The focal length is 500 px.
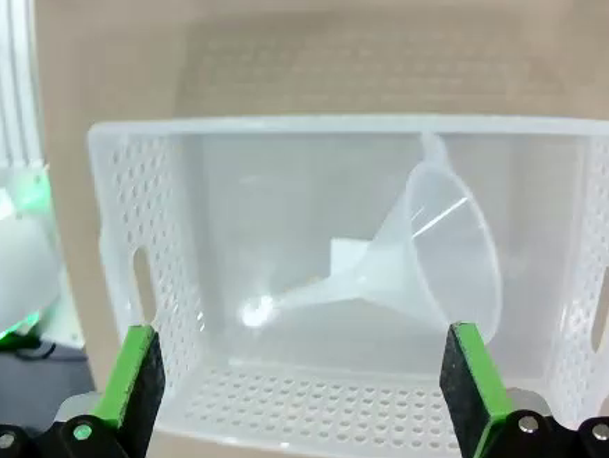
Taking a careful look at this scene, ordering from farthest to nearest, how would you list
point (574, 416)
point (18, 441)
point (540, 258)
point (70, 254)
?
point (70, 254) > point (540, 258) > point (574, 416) > point (18, 441)

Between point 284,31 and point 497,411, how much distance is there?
0.806 feet

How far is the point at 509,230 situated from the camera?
29.5 centimetres

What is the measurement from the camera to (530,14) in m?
0.246

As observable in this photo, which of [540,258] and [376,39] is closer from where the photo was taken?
[376,39]

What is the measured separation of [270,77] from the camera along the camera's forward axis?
0.293 m

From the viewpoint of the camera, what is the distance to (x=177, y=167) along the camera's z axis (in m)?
0.327

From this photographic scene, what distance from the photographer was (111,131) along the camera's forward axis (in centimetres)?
24.6

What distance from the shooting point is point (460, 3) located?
0.253 meters

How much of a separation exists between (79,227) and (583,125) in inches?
13.67

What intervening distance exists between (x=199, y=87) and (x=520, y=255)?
0.230m

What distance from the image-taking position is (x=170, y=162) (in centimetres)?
32.3

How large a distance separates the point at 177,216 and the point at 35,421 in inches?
82.98

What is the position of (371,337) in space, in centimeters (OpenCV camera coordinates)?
(4.7, 7.6, 34.4)

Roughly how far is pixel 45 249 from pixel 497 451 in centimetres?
56.0

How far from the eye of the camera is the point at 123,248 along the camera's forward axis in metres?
0.278

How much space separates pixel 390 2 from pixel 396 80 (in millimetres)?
45

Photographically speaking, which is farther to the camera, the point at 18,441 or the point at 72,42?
the point at 72,42

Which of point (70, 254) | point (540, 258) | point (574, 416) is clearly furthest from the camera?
point (70, 254)

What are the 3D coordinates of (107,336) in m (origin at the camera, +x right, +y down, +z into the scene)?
(-0.167, 0.093, 0.400)

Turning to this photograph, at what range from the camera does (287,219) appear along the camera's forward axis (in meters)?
0.325

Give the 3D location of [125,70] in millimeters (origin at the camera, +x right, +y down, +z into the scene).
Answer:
(-120, -106, 311)

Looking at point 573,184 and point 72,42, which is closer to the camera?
point 573,184
